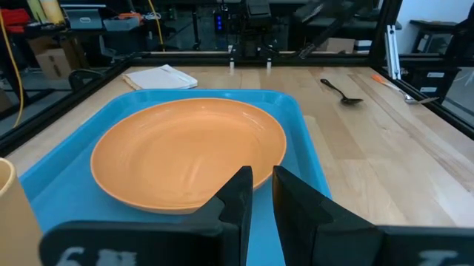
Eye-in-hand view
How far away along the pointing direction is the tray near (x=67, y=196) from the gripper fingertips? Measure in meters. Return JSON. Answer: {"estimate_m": 0.143}
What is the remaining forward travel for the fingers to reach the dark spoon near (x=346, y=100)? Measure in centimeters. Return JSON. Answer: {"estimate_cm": 39.5}
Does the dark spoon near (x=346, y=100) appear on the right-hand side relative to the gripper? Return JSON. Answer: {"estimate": true}
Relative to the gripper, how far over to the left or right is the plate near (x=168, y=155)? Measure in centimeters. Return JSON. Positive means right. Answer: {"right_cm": -11.3}
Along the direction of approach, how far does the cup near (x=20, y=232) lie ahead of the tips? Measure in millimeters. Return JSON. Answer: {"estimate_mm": 29}
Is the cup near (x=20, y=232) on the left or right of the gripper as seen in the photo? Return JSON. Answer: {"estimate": "left"}
